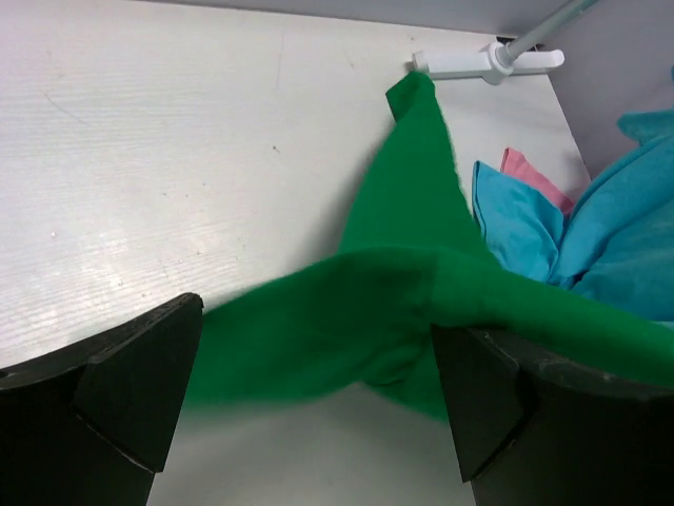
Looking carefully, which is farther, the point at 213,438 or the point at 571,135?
the point at 571,135

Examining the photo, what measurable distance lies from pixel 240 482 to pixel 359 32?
0.53m

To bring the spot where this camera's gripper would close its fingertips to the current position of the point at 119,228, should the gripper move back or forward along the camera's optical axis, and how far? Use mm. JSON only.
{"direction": "forward", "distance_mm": 194}

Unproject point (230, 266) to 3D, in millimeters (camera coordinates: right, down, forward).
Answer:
(-91, 8, 381)

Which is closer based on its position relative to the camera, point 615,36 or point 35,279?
point 35,279

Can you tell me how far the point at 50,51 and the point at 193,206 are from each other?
0.577 ft

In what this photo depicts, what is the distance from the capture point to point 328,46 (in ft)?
1.66

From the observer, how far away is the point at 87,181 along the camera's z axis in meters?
0.34

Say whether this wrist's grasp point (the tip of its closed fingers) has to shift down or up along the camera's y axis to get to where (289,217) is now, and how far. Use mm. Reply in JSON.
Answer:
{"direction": "up", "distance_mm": 57}

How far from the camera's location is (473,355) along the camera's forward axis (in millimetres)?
104

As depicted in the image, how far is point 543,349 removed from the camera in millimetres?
94

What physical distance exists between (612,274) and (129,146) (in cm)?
55.2

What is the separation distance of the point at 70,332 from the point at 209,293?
0.357ft

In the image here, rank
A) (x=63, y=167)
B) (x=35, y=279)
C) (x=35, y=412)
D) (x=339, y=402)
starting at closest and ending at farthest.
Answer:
(x=35, y=412)
(x=35, y=279)
(x=63, y=167)
(x=339, y=402)

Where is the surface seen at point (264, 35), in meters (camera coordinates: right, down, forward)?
(-0.073, -0.250, 0.464)

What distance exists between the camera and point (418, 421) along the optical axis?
0.43 m

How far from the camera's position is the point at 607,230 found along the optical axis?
0.58 m

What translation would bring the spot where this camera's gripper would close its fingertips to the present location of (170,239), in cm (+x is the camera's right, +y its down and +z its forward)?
(-13.4, -3.2, 21.1)

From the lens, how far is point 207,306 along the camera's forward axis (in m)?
0.36

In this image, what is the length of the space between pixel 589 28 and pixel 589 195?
35.8 cm

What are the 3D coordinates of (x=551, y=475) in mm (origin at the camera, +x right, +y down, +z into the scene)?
(38, 38, 70)

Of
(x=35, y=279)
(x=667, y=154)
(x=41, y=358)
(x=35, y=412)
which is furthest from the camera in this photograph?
(x=667, y=154)

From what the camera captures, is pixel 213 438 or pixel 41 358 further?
pixel 213 438

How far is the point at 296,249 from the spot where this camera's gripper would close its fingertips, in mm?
271

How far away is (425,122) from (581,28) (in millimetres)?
509

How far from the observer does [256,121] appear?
1.415 ft

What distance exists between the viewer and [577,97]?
76.6 centimetres
